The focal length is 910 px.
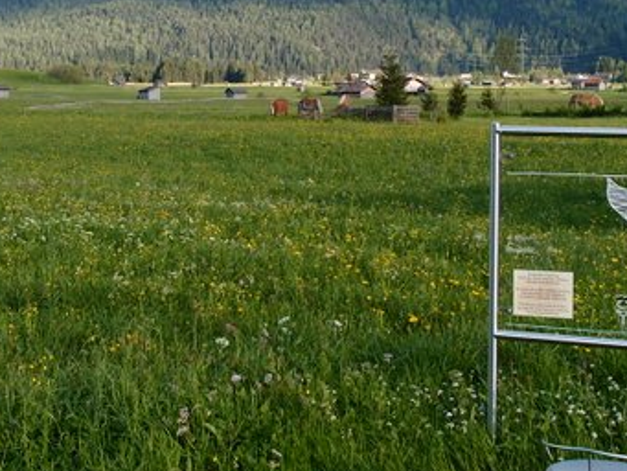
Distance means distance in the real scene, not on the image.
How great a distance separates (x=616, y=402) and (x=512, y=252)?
58.4 inches

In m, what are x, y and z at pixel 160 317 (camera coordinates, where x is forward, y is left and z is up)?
(10.36, 1.69, -0.89)

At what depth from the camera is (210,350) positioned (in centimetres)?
877

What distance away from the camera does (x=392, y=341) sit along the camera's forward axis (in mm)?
9125

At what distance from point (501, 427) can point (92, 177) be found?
2460 cm

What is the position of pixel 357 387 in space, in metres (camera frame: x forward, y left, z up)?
(7.59, -0.37, -1.22)

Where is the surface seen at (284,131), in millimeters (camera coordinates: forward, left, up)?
(59495, 1926, 6874)

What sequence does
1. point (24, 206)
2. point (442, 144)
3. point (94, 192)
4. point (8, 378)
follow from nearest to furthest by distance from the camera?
point (8, 378) < point (24, 206) < point (94, 192) < point (442, 144)

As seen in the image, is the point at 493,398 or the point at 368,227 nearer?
the point at 493,398

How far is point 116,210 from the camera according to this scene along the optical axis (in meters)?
19.9

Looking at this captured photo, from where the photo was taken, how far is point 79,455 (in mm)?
6427

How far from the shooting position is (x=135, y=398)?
7053 mm

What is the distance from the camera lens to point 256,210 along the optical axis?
19599mm

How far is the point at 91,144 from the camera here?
4781 cm

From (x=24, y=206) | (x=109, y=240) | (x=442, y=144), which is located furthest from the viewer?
(x=442, y=144)

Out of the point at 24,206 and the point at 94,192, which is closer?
the point at 24,206

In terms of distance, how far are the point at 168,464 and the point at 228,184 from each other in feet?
71.5

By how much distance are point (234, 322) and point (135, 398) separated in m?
3.08

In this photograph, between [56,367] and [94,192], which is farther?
[94,192]

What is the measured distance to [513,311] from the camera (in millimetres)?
6932

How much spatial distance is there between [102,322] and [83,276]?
2372mm

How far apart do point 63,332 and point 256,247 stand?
5.16 meters

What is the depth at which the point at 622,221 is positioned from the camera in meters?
6.78
